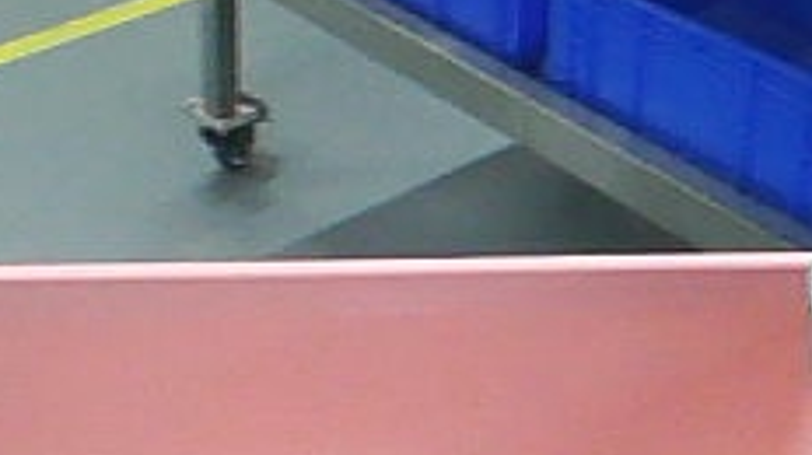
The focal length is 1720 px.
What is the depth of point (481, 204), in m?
2.429
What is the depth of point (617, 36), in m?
1.785
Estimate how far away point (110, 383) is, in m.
0.466
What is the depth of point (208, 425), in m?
0.479
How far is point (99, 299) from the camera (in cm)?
44.2
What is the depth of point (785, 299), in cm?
45.6
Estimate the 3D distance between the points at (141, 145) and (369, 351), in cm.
203.4
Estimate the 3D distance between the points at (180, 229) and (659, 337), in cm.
187.4
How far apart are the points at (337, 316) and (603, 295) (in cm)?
7.0
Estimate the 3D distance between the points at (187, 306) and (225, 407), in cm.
4.4
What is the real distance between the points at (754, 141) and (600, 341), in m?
1.268
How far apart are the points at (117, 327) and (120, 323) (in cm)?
0.2
